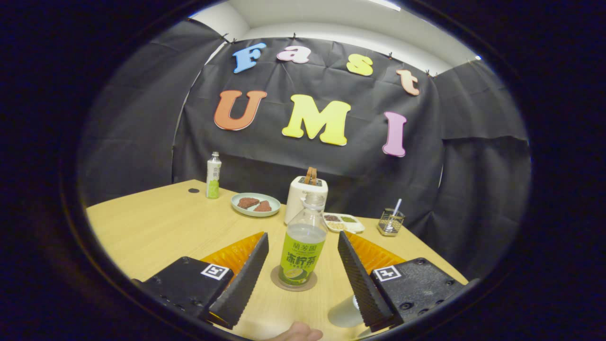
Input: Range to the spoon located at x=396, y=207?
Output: 20.4 inches
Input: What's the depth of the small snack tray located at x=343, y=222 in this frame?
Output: 21.8 inches
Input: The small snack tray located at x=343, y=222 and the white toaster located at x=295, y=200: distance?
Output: 9.1 inches
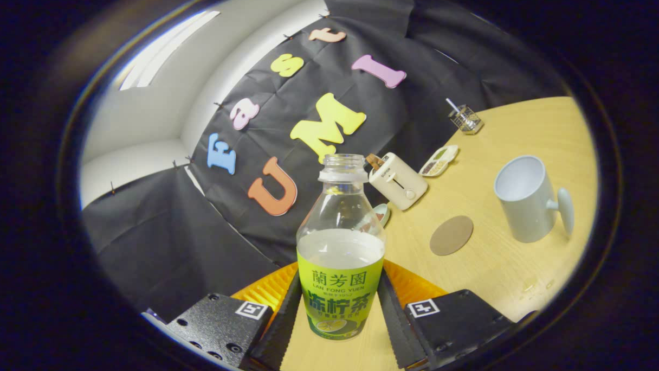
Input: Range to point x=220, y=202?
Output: 41.3 inches
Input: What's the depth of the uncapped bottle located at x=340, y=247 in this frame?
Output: 3.8 inches
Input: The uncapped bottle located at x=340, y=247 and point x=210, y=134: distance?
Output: 54.4 inches
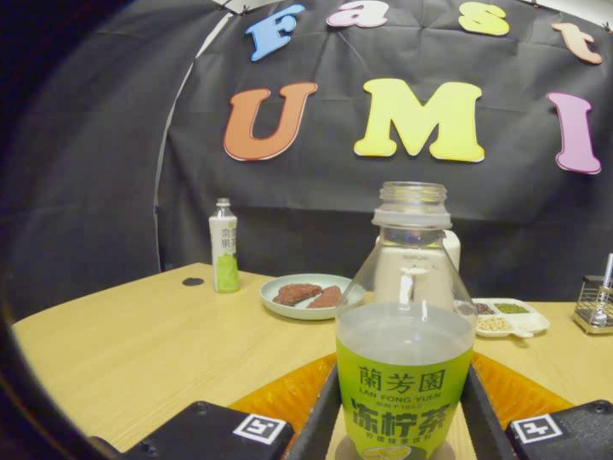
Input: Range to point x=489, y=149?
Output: 21.6 inches
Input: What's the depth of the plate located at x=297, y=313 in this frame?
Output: 16.8 inches
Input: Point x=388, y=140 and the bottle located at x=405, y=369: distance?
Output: 27.1 inches
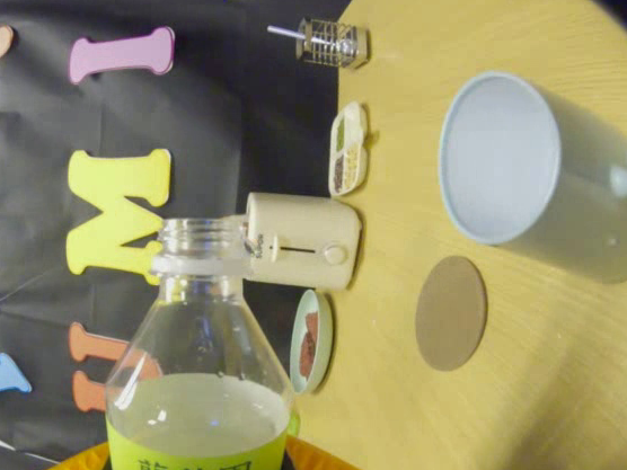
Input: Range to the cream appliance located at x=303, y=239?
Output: 20.4 inches
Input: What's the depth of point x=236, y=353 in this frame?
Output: 3.9 inches
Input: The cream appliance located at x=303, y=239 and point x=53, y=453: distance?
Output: 50.8 inches
